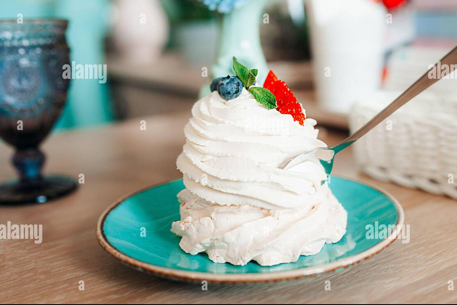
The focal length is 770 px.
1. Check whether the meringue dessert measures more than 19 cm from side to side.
no
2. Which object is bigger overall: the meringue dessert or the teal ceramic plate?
the teal ceramic plate
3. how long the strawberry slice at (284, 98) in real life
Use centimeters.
3.5 cm
